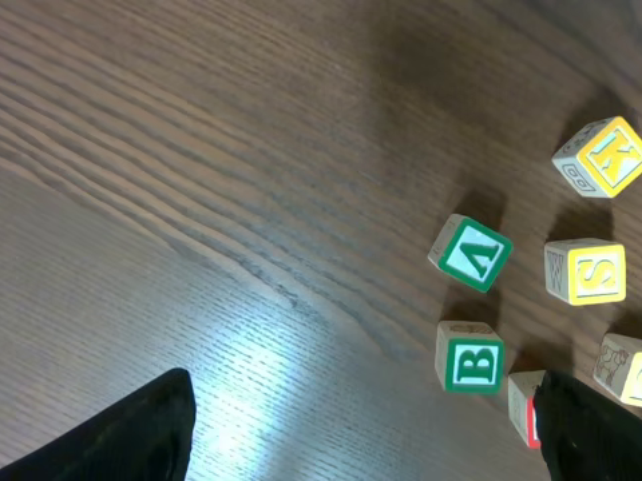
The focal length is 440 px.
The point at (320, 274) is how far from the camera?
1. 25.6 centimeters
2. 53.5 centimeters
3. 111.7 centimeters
1. 25.6 centimeters
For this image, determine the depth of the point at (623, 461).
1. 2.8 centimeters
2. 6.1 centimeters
2. 6.1 centimeters
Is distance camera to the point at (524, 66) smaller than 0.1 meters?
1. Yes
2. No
2. No
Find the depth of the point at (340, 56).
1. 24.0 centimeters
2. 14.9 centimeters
1. 24.0 centimeters
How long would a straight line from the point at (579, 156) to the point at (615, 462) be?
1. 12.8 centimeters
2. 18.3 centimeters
2. 18.3 centimeters
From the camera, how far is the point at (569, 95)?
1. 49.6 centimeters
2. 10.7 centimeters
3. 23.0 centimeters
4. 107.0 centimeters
3. 23.0 centimeters
